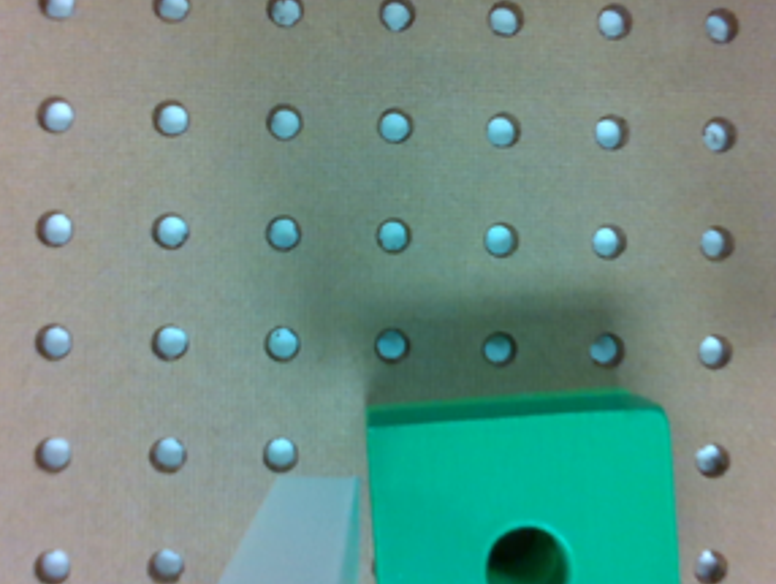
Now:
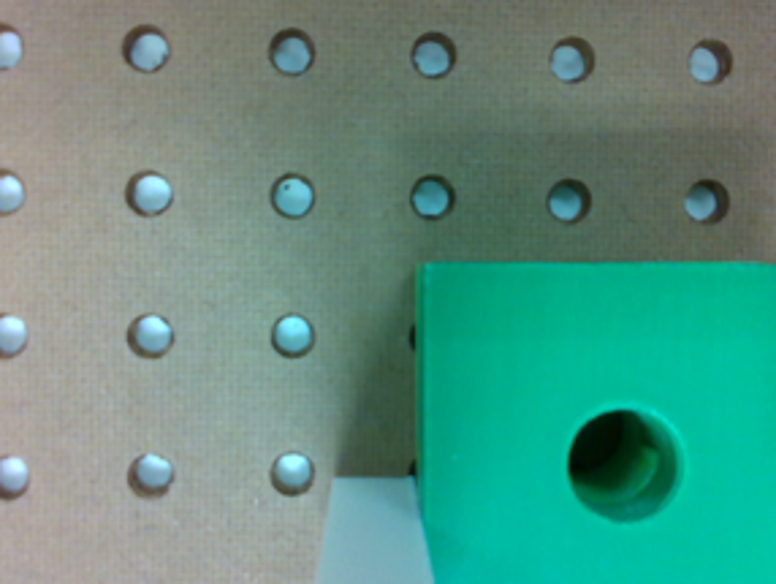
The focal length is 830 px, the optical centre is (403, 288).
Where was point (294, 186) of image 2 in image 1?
[283, 334]
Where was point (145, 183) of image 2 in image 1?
[166, 332]
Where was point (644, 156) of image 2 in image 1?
[558, 314]
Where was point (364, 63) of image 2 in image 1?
[340, 242]
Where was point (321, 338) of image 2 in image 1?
[303, 456]
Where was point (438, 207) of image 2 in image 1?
[397, 351]
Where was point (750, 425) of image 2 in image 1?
[623, 541]
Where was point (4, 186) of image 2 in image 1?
[55, 337]
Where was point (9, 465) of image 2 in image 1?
[54, 557]
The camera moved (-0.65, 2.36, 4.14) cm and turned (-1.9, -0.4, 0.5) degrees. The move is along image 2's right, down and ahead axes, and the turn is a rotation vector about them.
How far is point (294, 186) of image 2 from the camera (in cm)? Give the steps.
Same point in image 1: (283, 334)
Lens distortion: small
Corrected for the turn = (283, 334) rotated by (1.9, 0.4, -0.5) degrees = (289, 307)
Disparity in y = 307 − 186 = 121 px
Pixels from centre = 307 − 288 = 19 px
Depth = (focal length × move down − pixels from centre × move ahead) / disparity = (830 × 2.36 − 19 × 4.14) / 121 = (1958.8 − 78.66) / 121 = 1880.14 / 121 = 15.5 cm
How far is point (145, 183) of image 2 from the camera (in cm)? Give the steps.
Same point in image 1: (166, 332)
Lens distortion: small
Corrected for the turn = (166, 332) rotated by (1.9, 0.4, -0.5) degrees = (173, 306)
Disparity in y = 306 − 183 = 123 px
Pixels from centre = 306 − 288 = 18 px
Depth = (focal length × move down − pixels from centre × move ahead) / disparity = (830 × 2.36 − 18 × 4.14) / 123 = (1958.8 − 74.52) / 123 = 1884.28 / 123 = 15.3 cm
